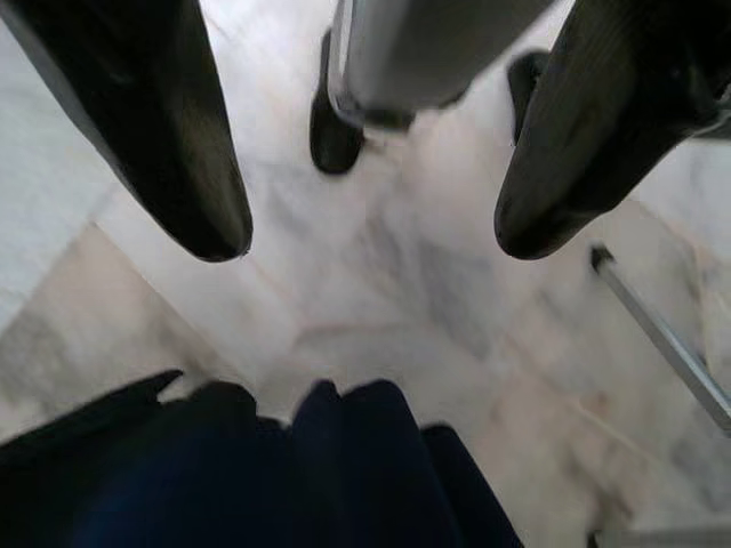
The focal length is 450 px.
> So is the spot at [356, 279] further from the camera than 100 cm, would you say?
No.
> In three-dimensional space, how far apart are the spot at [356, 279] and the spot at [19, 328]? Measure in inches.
About 18.0 in.
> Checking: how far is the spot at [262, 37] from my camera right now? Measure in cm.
About 58.3 cm.
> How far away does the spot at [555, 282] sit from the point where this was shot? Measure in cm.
About 67.1 cm.
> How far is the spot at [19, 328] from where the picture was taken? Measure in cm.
About 60.2 cm.
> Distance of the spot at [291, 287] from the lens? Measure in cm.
About 62.8 cm.
